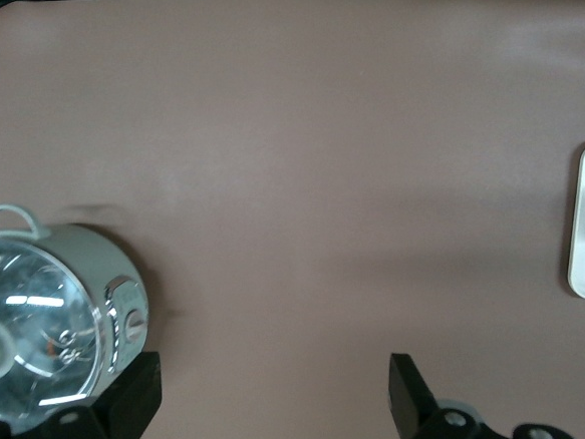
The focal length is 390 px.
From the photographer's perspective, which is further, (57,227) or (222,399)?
(222,399)

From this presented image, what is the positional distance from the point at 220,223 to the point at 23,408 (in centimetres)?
35.3

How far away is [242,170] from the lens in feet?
1.832

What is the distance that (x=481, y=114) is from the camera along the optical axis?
529 millimetres

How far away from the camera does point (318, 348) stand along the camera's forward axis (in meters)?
0.568

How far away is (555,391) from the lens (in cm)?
54.7

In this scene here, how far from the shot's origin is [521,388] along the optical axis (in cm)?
55.0

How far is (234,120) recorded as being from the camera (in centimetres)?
55.4

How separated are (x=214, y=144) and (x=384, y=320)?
35.2 cm

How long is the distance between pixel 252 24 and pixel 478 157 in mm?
363

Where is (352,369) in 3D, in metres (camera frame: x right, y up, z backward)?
(0.089, -0.221, -0.566)

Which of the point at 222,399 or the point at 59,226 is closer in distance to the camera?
the point at 59,226

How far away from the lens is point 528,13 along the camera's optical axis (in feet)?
1.694

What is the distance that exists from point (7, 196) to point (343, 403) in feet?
1.939

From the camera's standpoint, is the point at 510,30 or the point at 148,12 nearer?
the point at 510,30

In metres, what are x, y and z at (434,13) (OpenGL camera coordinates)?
(0.193, 0.279, -0.525)

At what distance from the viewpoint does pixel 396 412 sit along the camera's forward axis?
0.134 m

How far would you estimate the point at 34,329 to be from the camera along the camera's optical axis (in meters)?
0.524

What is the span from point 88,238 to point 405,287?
1.453 ft

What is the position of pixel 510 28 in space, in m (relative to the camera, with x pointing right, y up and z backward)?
(0.293, 0.257, -0.519)

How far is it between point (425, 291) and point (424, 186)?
0.488ft
